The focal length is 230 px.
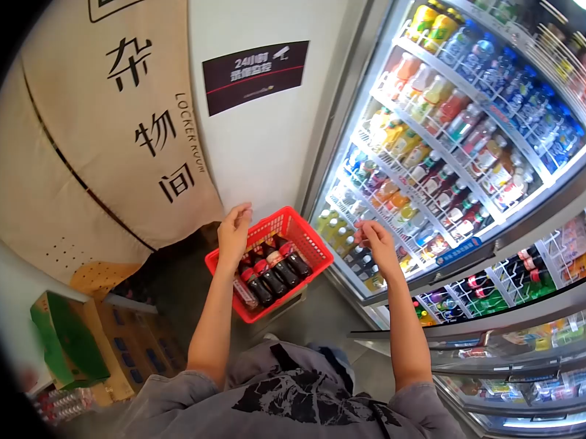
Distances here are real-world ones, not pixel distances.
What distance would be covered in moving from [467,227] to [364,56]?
2.359 ft

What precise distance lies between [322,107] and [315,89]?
0.08 m

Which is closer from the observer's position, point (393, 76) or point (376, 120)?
point (393, 76)

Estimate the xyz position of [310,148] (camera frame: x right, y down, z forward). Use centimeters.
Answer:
(7.1, -30.2, 92.1)

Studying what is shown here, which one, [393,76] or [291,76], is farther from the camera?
[393,76]

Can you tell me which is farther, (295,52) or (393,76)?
(393,76)

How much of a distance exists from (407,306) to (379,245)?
0.14 meters

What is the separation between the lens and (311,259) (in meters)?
0.96

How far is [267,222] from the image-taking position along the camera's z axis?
87.0 centimetres

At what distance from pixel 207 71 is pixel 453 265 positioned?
0.90 metres

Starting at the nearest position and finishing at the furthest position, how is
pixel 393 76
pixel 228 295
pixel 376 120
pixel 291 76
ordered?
pixel 228 295, pixel 291 76, pixel 393 76, pixel 376 120

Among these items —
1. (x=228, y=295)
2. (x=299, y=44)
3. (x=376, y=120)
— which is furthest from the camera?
(x=376, y=120)

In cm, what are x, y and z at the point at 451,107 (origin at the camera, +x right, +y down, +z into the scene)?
(52.5, -38.4, 55.4)

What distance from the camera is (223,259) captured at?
16.97 inches

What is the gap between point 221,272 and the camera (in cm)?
42.5

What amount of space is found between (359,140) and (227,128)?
61.1cm

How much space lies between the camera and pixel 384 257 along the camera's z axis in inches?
16.96

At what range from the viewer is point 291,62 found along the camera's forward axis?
50.8 cm

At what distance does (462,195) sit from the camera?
0.67 m

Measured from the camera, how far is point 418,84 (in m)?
0.60

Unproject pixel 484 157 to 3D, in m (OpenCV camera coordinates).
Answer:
(0.617, -0.202, 0.519)

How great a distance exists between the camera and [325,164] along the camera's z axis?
916mm

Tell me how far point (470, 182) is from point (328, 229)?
0.97 metres
